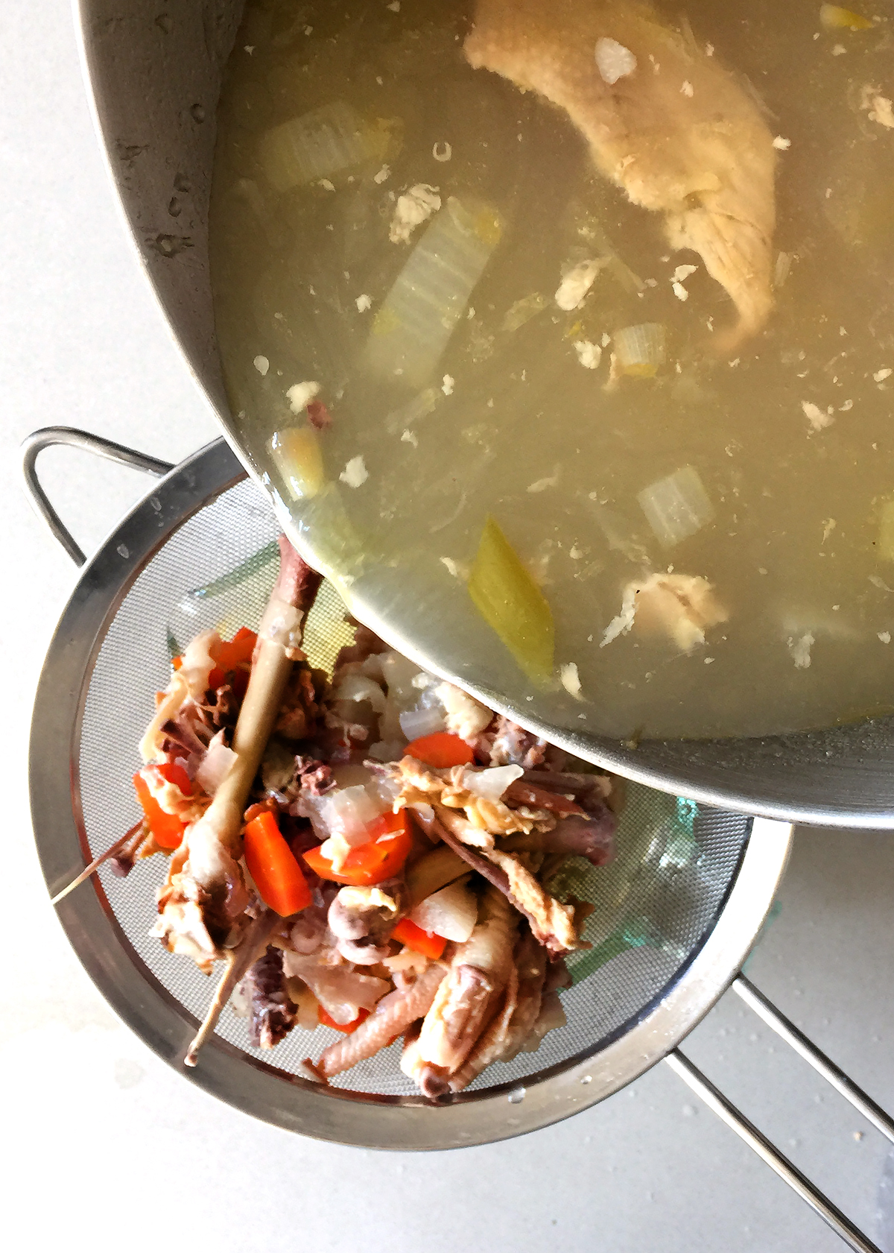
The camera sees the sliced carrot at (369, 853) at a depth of 32 centimetres.
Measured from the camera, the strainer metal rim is 35 centimetres away.
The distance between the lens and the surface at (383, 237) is 24 centimetres.
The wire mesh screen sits 38 centimetres from the camera.
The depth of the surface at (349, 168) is 24 centimetres.
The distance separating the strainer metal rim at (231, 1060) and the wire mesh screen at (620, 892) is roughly 13 centimetres.
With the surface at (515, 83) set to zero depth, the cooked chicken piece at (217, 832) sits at 7 centimetres.
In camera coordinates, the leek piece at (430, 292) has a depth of 24 centimetres.
